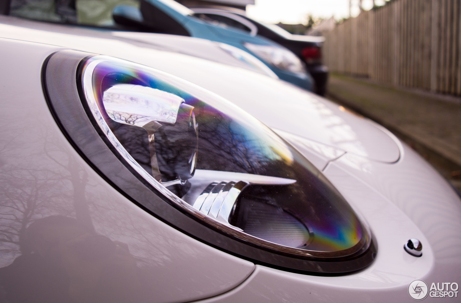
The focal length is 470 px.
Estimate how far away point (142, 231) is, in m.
0.78
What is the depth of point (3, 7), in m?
2.18
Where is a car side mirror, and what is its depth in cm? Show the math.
Position in the image: (128, 16)
Edge pixels: (112, 10), (145, 25)
Size in pixels = √((145 − 112)² + (25 − 10)²) = 36 px
Real size ≈ 21.0 cm
Depth = focal length × real size ÷ size in pixels = 470 × 21.0 ÷ 36 = 274.2 cm
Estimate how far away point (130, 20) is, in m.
2.76
